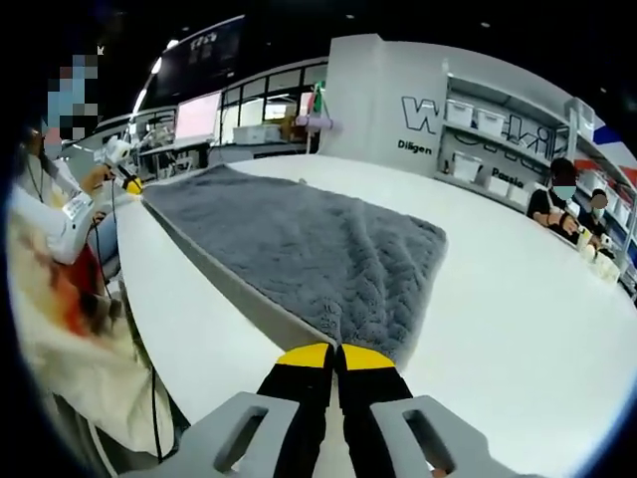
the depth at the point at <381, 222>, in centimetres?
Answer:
Around 31 cm.
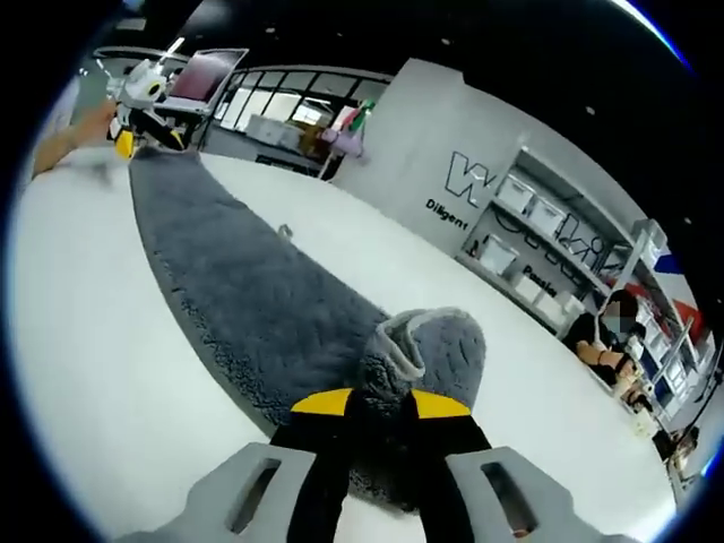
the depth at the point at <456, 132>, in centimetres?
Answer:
Around 219 cm.
